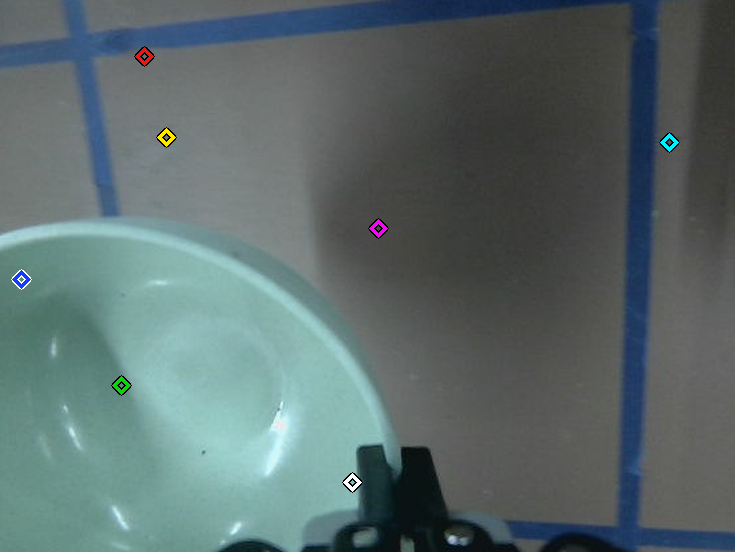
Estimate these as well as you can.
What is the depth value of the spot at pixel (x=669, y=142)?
The spot at pixel (x=669, y=142) sits about 26.1 centimeters away.

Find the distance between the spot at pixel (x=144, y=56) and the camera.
Maybe 28.7 centimeters.

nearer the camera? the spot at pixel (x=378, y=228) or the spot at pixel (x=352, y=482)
Should be the spot at pixel (x=352, y=482).

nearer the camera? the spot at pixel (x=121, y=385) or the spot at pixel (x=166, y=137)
Looks like the spot at pixel (x=121, y=385).

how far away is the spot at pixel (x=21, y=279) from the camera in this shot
Roughly 17.4 centimeters.

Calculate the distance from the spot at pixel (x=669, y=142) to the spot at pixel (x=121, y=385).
It's about 23.5 centimeters.

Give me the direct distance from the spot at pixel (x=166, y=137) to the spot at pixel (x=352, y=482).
19.6 centimeters or so.

